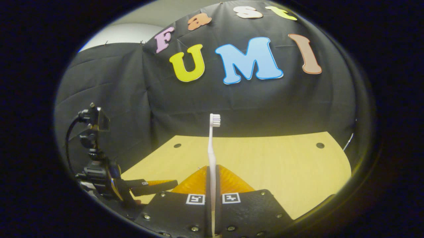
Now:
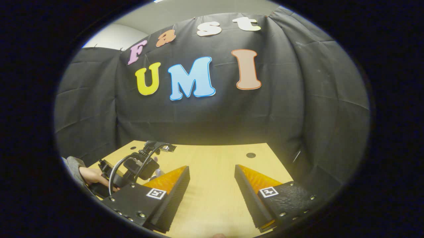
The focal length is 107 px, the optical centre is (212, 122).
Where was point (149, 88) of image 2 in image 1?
[192, 73]
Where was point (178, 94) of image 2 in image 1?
[234, 77]
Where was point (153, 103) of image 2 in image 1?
[200, 90]
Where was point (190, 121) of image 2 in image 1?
[253, 108]
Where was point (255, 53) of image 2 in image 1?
[307, 39]
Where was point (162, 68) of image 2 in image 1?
[206, 50]
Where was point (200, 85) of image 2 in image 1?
[263, 66]
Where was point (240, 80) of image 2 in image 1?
[305, 63]
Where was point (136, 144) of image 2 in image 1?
[180, 141]
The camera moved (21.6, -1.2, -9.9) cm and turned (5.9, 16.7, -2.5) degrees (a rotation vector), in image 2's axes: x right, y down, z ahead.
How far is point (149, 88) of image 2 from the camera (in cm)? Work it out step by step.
In image 1: (192, 73)
Lens distortion: too large to triangulate
Estimated depth ≈ 74.5 cm
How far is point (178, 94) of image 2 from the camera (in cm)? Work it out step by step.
In image 1: (234, 77)
Lens distortion: too large to triangulate
Estimated depth ≈ 70.2 cm
